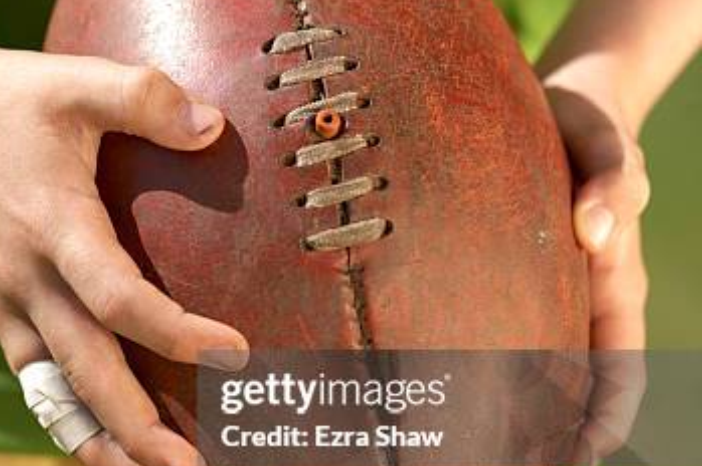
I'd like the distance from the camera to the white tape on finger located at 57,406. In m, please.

Around 0.938 m.

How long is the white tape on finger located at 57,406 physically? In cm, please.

Around 3.1 cm, longest side.

